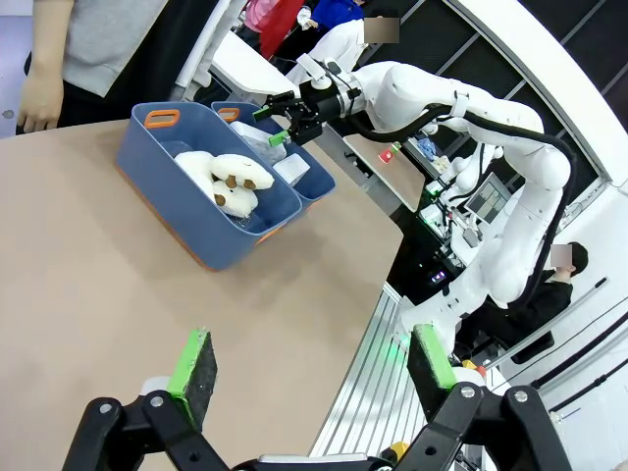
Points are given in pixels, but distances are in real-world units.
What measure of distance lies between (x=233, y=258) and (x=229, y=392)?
0.584 feet

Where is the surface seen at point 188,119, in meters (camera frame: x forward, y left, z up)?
(0.602, 0.229, 0.223)

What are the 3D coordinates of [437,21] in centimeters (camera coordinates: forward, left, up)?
(361.4, -151.9, 270.3)

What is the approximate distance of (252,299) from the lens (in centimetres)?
50.7

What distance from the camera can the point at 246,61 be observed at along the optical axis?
1474 mm

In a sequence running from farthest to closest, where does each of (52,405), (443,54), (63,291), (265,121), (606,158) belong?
(443,54) → (606,158) → (265,121) → (63,291) → (52,405)

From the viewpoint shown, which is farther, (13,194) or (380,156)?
(380,156)

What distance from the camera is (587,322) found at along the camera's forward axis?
2.141 metres

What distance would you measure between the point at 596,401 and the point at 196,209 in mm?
2707

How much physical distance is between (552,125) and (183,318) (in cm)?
445.3

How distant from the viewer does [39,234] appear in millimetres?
326

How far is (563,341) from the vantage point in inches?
88.15

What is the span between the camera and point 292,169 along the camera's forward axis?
69.9 centimetres

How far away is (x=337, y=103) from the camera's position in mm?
666

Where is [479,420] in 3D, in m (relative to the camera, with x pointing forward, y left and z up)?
(0.091, -0.051, -0.055)

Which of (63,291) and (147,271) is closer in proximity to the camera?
(63,291)

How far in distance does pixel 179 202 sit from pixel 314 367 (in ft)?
0.986

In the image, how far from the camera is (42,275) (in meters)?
0.303

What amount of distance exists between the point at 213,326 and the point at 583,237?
3.876m

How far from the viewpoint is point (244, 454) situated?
0.335 meters

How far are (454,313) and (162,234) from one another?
809 mm

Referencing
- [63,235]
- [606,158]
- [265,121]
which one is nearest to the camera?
[63,235]

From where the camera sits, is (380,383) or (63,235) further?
(380,383)
